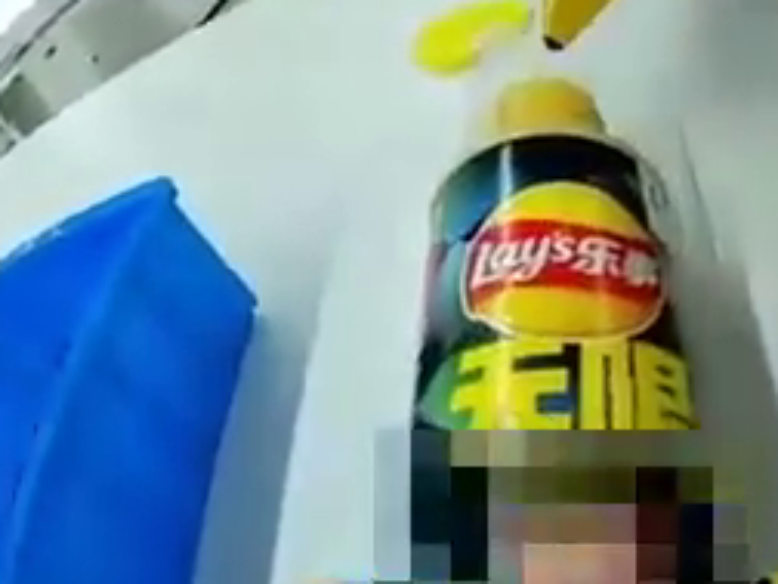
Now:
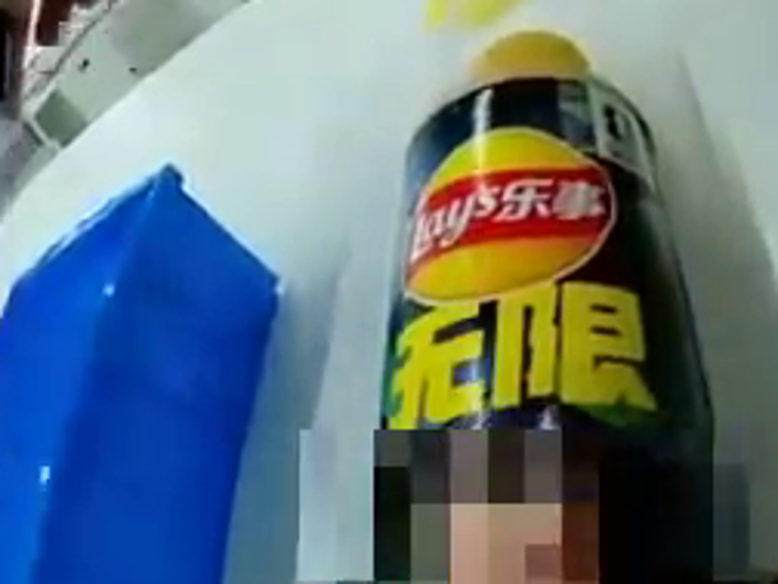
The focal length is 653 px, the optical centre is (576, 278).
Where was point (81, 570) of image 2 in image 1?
[60, 566]
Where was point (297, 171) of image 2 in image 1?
[278, 191]
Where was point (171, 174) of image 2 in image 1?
[166, 187]
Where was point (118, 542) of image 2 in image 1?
[96, 541]
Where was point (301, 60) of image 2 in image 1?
[284, 80]
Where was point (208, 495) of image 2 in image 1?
[181, 502]
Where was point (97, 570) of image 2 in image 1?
[75, 567]
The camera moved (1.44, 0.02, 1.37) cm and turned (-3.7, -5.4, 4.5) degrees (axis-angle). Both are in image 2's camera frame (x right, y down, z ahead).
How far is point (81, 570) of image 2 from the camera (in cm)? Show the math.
Same point in image 1: (60, 566)
Lens distortion: too large to triangulate
Depth by eye ≈ 13.1 cm
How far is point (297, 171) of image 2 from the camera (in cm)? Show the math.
Same point in image 1: (278, 191)
Lens distortion: too large to triangulate
Depth by eye ≈ 31.9 cm
